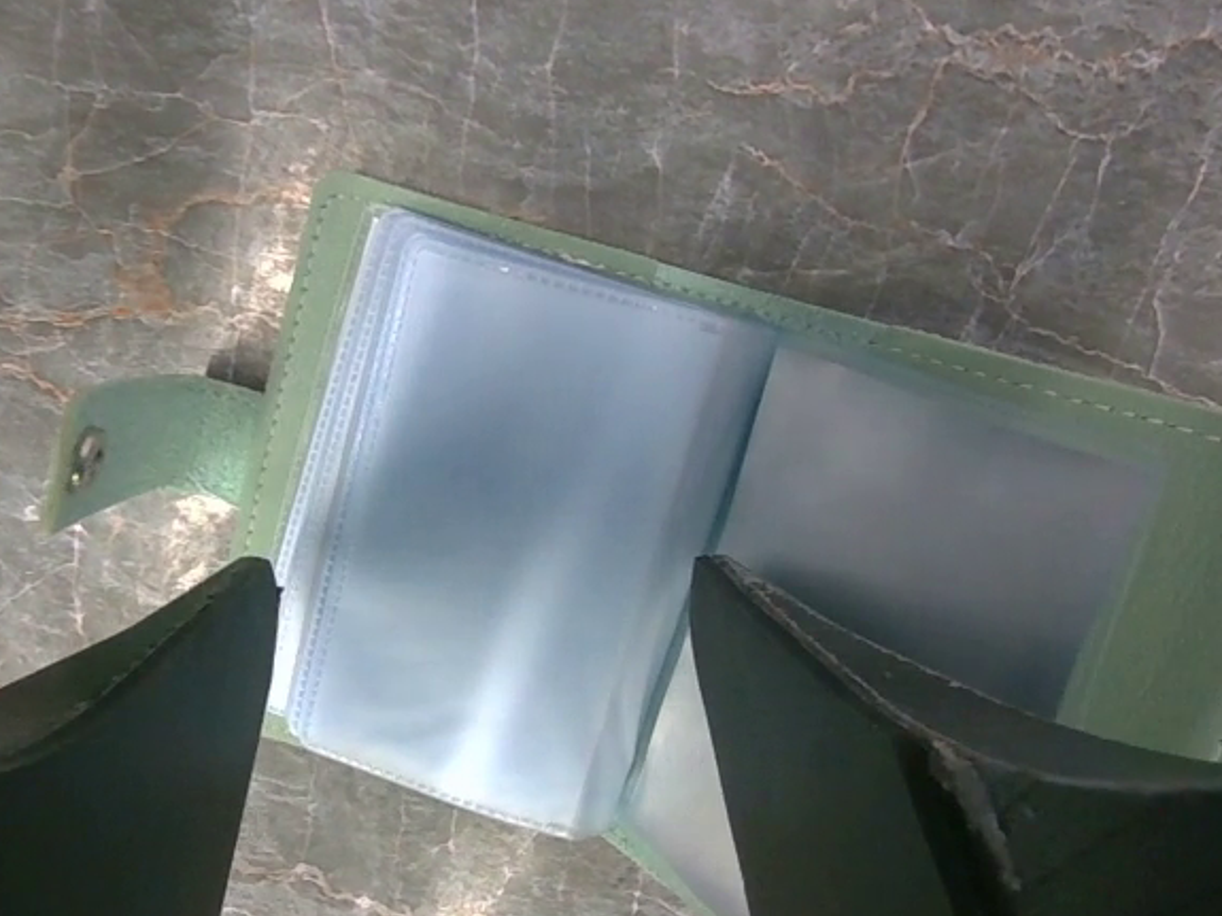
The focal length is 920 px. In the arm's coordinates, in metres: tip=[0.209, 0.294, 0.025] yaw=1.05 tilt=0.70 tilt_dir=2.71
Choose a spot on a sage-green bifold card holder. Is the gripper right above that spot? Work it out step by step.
Sage-green bifold card holder: at (553, 415)
Going straight down, the gripper lands at: (483, 576)
Error right in the picture: about 0.011 m
Error up in the picture: about 0.027 m
Picture right, in the arm's axes = (cos(yaw), sin(yaw)) = (cos(1.05), sin(1.05)) = (0.498, 0.867)
Picture up, in the arm's axes = (-sin(yaw), cos(yaw)) = (-0.867, 0.498)
Move = error right * picture right + error up * picture up = 0.011 * (0.498, 0.867) + 0.027 * (-0.867, 0.498) = (-0.018, 0.023) m
Goal = tip + move = (0.209, 0.294) + (-0.018, 0.023) = (0.191, 0.317) m
Distance to move = sqrt((-0.018)^2 + 0.023^2) = 0.029 m
Lined up (within 0.02 m)? 0.029 >= 0.02, so no
